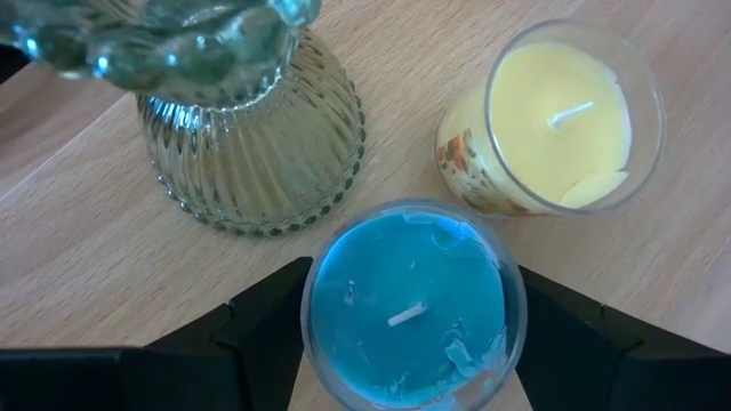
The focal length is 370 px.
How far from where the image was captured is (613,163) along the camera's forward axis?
3.99 inches

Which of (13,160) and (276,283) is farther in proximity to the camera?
(13,160)

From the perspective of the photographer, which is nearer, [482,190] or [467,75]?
[482,190]

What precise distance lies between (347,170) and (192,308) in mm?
67

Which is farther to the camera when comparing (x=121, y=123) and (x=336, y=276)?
(x=121, y=123)

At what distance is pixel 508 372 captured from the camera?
7.6 cm

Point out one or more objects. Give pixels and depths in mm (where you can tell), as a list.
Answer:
- round blue candle glass [407,303]
- grey-green ribbed holder [252,148]: 90 mm
- yellow candle glass [548,114]
- round wall [311,308]: 79 mm

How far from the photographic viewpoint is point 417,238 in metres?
0.08

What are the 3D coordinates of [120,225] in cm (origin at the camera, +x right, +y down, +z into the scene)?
(-7.8, 0.5, 11.6)

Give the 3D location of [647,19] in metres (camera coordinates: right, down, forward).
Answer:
(0.114, -0.078, 0.150)

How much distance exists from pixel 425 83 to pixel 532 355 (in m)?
0.10

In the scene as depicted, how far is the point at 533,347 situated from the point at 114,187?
0.421ft

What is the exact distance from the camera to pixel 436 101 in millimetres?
134

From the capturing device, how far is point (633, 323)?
66 millimetres

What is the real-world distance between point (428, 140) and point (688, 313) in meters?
0.12

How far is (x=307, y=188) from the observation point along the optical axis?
11.1cm

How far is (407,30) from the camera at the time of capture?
0.442ft

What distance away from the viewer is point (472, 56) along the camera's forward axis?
0.14m
